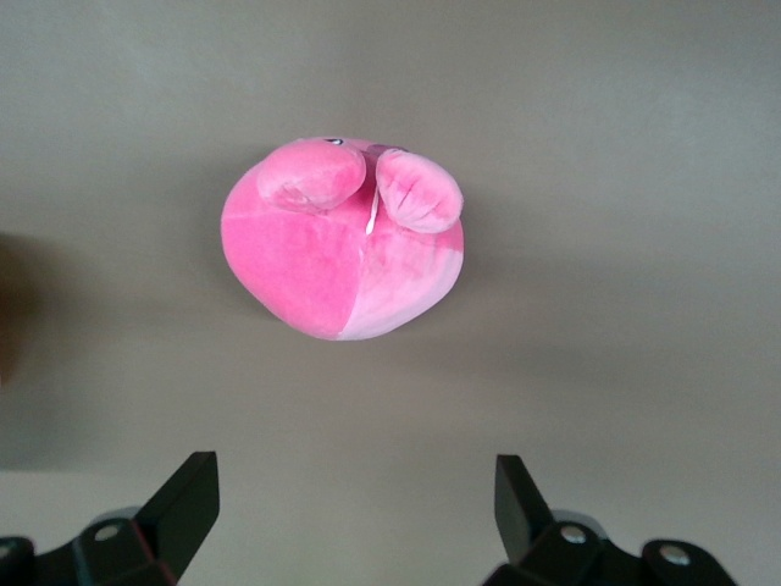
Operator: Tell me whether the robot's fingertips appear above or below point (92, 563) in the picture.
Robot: above
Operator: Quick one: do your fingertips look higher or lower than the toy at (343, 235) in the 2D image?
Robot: lower
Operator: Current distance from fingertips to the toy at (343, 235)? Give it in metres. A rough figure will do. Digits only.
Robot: 0.16
